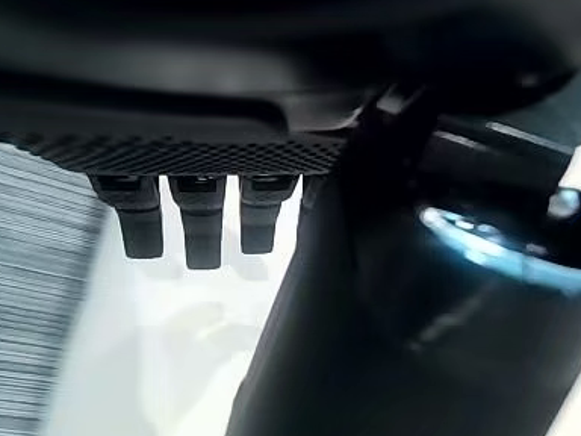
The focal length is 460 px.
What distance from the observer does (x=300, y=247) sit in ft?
0.266

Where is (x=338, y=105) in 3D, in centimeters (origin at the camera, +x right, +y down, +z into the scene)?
(0.7, -1.6, 6.5)

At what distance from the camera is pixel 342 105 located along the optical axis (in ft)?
0.215

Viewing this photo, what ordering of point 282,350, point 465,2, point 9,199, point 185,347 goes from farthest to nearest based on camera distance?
1. point 9,199
2. point 185,347
3. point 282,350
4. point 465,2

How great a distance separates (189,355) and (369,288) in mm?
186

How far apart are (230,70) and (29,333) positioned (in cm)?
56.8

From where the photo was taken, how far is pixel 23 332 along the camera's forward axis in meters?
0.512

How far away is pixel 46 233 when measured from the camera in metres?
0.555

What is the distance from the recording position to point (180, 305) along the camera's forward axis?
0.804ft

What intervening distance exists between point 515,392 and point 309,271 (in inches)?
1.29

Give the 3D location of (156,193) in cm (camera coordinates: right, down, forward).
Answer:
(-3.6, -0.7, 12.0)

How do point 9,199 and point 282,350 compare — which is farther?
point 9,199

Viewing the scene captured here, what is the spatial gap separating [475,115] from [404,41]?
0.047ft

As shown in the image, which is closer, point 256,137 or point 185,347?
point 256,137

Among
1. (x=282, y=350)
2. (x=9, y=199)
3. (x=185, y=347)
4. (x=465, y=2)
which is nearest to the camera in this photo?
(x=465, y=2)

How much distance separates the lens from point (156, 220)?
0.135 metres

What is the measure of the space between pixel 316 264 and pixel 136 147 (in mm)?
35

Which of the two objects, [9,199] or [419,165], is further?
[9,199]

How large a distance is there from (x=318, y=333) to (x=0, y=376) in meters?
0.554

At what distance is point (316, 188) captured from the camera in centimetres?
8.9

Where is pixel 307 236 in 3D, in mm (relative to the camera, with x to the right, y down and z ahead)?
(3, 3, 79)

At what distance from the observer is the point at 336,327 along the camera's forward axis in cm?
7.0

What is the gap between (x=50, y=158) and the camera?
78mm
